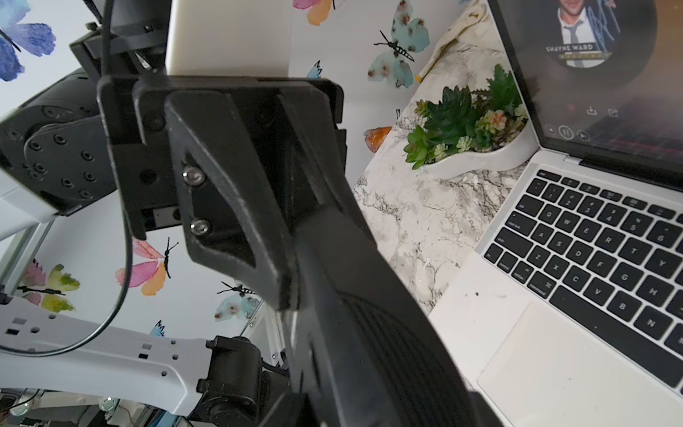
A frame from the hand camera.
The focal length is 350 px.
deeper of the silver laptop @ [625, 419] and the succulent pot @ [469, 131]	The succulent pot.
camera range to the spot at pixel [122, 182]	13.8cm.
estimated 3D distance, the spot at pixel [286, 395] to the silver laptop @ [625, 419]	23.8cm.
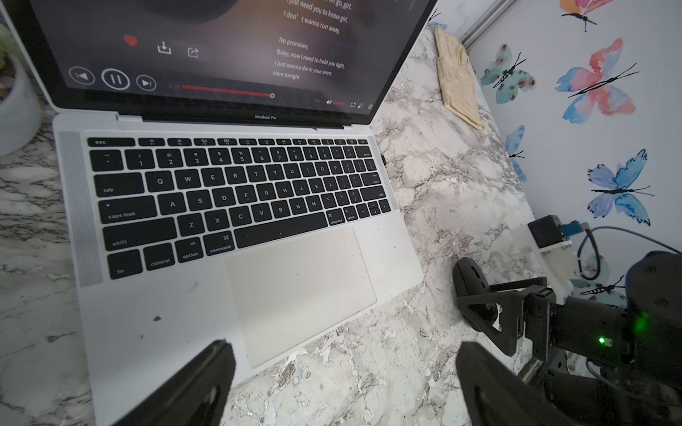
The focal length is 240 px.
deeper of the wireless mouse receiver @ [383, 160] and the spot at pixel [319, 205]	The wireless mouse receiver @ [383, 160].
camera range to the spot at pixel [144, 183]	18.8cm.
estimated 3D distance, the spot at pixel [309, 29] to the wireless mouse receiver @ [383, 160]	18.5cm.
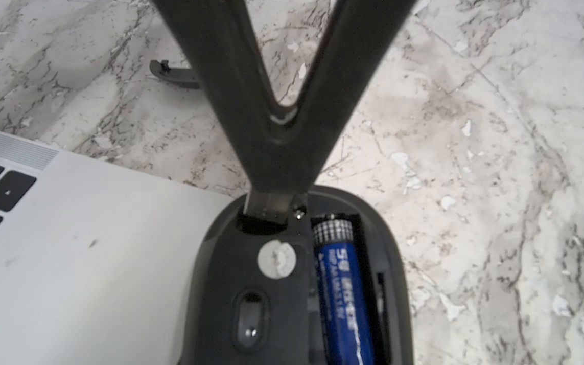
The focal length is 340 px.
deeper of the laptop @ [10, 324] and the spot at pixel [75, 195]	The spot at pixel [75, 195].
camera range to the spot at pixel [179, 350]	10.3cm.
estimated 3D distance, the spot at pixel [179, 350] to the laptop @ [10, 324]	6.0cm.
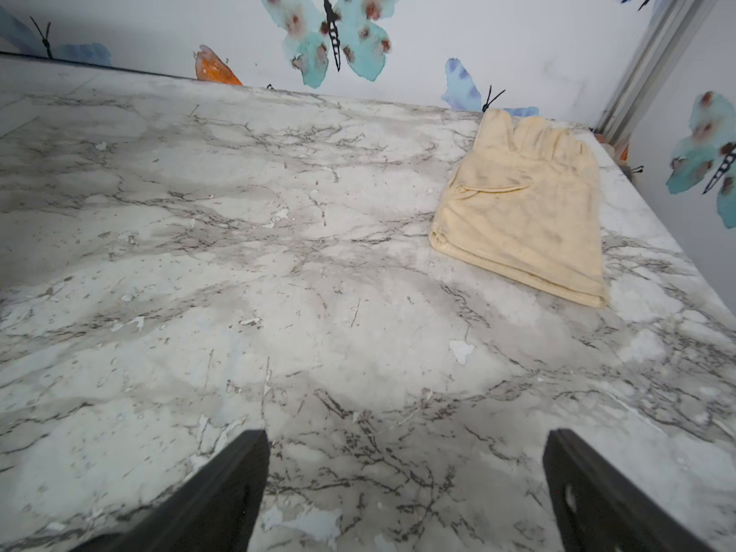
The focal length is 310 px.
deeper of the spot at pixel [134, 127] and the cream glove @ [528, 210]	The spot at pixel [134, 127].
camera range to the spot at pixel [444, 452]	15.1cm.
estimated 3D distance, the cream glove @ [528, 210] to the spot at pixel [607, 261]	7.2cm.
